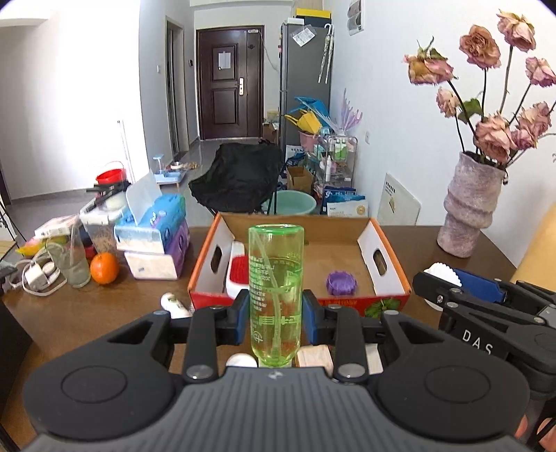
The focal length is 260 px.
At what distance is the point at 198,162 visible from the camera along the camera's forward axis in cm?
337.7

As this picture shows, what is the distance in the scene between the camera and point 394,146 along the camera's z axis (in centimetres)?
137.2

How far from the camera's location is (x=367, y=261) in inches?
20.08

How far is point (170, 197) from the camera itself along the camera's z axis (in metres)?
0.489

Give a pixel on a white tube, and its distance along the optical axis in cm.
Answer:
(173, 303), 38.6 cm

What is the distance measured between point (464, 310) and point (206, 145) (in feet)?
14.759

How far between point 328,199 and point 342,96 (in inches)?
45.12

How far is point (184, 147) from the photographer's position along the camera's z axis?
3.714 meters

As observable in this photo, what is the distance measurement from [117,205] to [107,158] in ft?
8.613

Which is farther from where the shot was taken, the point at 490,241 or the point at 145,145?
the point at 145,145

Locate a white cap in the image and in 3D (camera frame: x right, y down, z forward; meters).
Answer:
(241, 360), at (-0.048, 0.173, 0.321)

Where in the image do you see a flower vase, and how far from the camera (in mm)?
(467, 212), 471 mm

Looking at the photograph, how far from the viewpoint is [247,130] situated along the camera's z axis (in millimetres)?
4508

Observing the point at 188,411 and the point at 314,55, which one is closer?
the point at 188,411

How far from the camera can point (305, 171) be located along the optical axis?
242.2 centimetres

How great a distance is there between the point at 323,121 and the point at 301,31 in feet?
3.705

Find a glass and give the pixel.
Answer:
(71, 264)

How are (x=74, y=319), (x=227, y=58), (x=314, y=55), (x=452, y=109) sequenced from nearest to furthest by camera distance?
(x=74, y=319), (x=452, y=109), (x=314, y=55), (x=227, y=58)

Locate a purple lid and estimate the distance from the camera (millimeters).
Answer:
[342,282], 444 millimeters

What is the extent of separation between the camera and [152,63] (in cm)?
223.8

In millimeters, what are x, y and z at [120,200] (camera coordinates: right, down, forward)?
(-317, -65, 455)

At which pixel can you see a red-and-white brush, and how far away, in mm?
(238,274), 354 mm

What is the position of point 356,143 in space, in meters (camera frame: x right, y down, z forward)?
(0.634, -0.708, 1.937)
